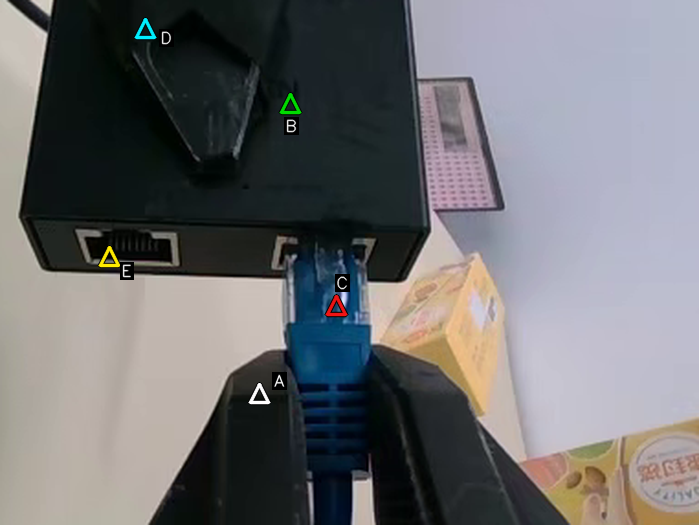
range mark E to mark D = 1.3 inches
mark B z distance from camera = 4.2 inches
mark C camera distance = 4.0 inches
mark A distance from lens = 3.4 inches
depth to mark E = 4.0 inches
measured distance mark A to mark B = 1.7 inches
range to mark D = 3.8 inches
